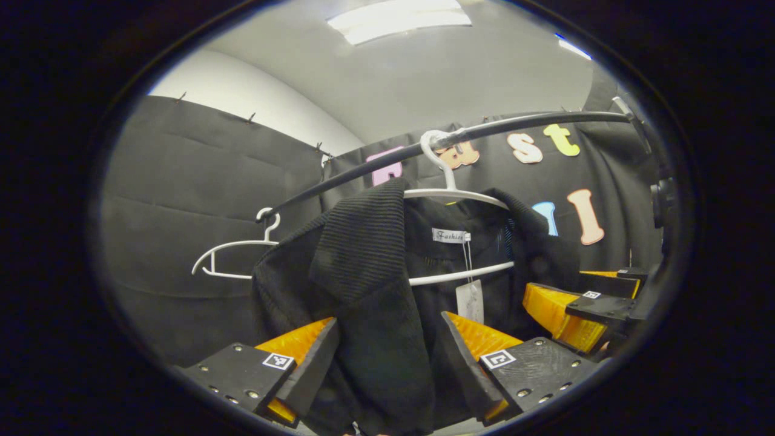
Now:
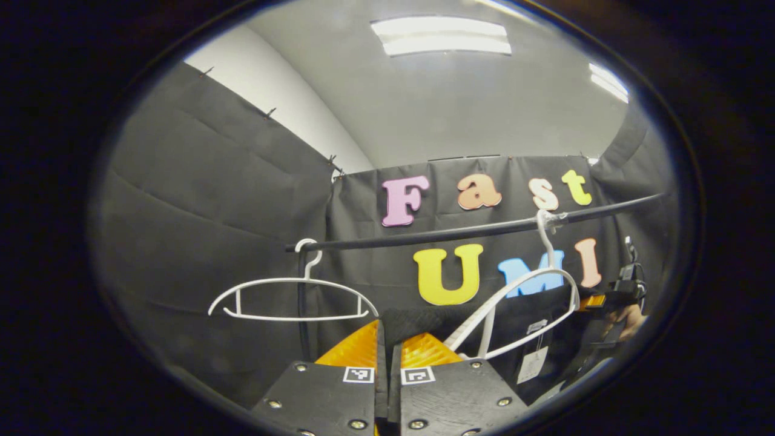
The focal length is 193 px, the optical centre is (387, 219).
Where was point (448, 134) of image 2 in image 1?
[434, 105]
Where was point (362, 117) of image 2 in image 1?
[346, 104]
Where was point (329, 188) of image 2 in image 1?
[320, 171]
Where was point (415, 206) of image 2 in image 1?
[397, 174]
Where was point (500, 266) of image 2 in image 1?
hidden
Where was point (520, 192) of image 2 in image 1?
[499, 148]
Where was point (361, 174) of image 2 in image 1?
[347, 154]
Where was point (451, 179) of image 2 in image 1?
hidden
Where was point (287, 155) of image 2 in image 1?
[274, 150]
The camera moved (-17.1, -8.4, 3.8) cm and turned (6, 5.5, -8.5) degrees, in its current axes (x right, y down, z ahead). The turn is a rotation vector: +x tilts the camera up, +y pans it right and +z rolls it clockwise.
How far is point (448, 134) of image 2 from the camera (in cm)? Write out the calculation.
In image 1: (434, 105)
Lens distortion: too large to triangulate
Estimated depth ≈ 214.9 cm
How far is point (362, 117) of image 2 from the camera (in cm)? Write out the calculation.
In image 1: (346, 104)
Lens distortion: too large to triangulate
Estimated depth ≈ 217.0 cm
